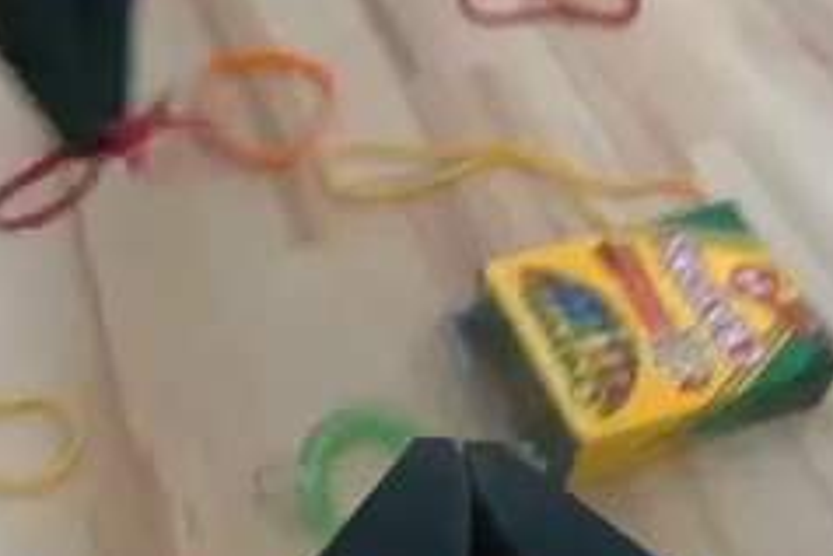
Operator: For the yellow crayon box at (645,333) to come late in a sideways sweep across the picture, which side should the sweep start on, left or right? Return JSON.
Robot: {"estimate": "left"}
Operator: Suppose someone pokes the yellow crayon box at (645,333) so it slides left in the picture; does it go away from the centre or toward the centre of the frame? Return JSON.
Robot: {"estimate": "toward the centre"}
